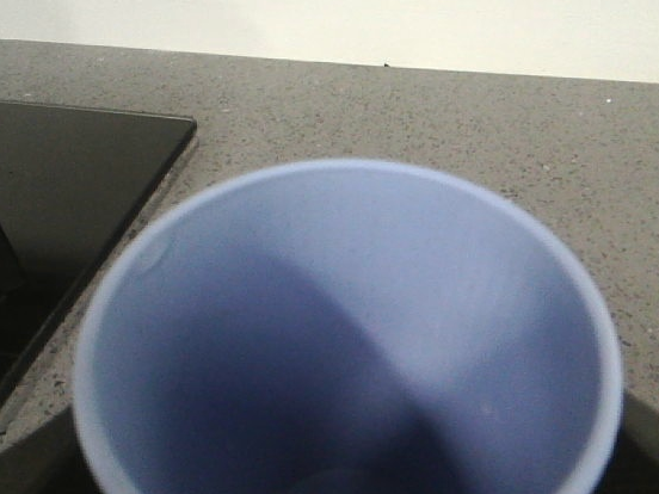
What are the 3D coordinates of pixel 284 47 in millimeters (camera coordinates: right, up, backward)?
(-32, 144, -421)

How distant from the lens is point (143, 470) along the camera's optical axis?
0.077 m

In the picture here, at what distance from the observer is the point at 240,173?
321 millimetres

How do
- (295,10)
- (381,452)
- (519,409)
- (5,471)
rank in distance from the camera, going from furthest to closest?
(295,10)
(381,452)
(519,409)
(5,471)

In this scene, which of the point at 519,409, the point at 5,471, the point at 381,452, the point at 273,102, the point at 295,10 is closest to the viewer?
the point at 5,471

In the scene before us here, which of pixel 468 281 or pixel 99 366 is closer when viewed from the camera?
pixel 99 366

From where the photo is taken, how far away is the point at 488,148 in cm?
32.9

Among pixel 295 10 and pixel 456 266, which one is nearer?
pixel 456 266

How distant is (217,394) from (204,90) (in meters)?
0.313

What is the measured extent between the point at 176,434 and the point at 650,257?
0.780 ft

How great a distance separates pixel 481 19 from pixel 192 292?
0.353 meters

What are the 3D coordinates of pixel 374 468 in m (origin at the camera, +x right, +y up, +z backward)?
(0.011, -0.052, -0.140)

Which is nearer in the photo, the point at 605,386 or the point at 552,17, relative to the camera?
the point at 605,386

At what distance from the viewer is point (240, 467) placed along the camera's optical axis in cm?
11.9

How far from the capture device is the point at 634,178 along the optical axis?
30.6 centimetres

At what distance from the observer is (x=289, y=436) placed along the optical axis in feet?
0.433

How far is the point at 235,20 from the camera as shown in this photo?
416 mm

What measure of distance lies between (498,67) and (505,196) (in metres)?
0.153

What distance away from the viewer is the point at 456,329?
4.16 inches

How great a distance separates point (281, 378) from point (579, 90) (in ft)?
1.089

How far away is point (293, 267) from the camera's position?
107 millimetres

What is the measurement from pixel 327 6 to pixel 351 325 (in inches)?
13.08

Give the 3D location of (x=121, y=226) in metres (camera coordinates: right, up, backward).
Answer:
(-0.097, 0.010, -0.276)
